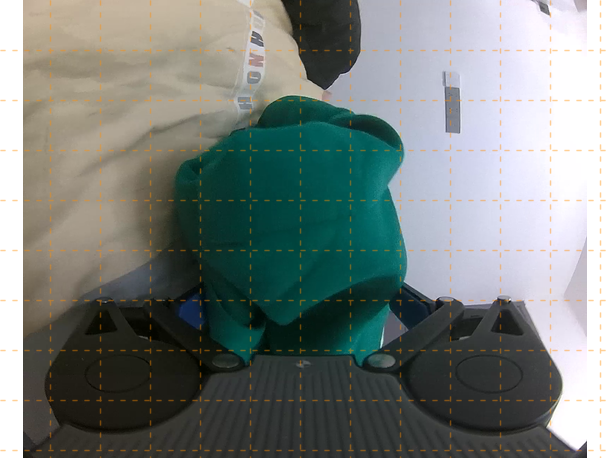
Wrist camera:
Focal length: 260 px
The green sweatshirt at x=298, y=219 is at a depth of 8.9 cm.
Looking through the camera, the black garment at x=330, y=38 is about 28.7 cm away.
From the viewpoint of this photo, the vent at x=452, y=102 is 115.5 cm away.
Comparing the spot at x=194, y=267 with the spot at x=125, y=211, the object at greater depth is the spot at x=194, y=267.
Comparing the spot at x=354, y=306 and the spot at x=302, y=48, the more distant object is the spot at x=302, y=48.
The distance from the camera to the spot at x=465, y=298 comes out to 174.9 cm.
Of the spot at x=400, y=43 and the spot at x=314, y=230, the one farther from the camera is the spot at x=400, y=43.
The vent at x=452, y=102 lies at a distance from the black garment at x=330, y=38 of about 123.1 cm.
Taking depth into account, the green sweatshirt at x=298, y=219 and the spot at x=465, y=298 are 214.3 cm apart.
